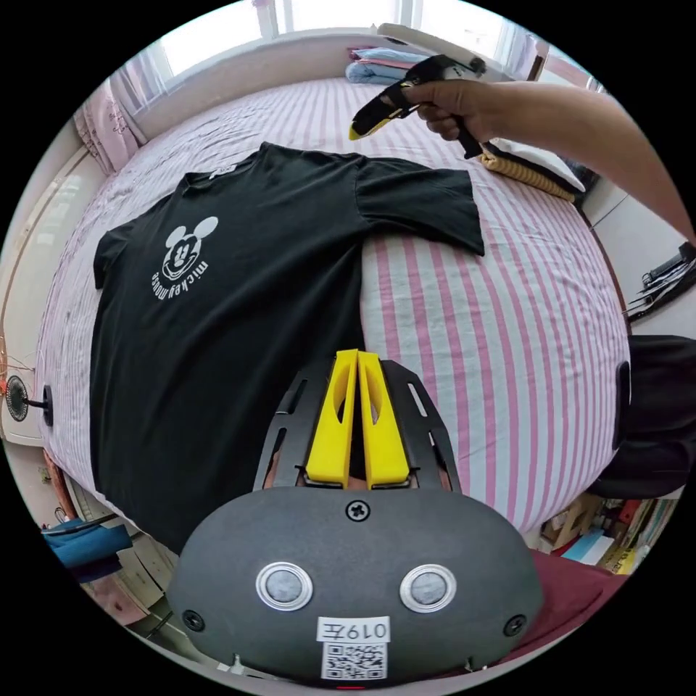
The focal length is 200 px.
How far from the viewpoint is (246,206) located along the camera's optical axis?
0.30 meters

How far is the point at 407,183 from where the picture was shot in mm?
301

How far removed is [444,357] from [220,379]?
0.30m

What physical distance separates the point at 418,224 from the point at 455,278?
0.343 ft

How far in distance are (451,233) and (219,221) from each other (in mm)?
418

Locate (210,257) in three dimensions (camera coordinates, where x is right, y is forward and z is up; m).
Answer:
(-0.238, 0.277, 0.162)

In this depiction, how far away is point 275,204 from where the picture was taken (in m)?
0.30

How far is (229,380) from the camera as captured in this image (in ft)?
0.80

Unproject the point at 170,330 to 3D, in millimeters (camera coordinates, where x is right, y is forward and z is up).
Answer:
(-294, 256, 38)

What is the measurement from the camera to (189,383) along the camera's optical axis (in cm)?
24.3

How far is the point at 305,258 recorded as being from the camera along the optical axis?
265mm

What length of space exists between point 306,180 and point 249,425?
435mm

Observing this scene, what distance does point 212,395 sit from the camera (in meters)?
0.24

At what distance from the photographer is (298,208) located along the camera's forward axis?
291mm

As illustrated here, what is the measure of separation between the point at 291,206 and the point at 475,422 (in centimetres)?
44.6

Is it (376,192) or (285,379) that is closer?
(285,379)

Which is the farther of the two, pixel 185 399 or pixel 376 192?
pixel 376 192

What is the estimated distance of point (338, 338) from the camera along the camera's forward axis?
0.821 feet

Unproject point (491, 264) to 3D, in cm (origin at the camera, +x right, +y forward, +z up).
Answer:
(23.6, 27.9, 14.9)

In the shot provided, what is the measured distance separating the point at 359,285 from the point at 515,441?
12.78 inches
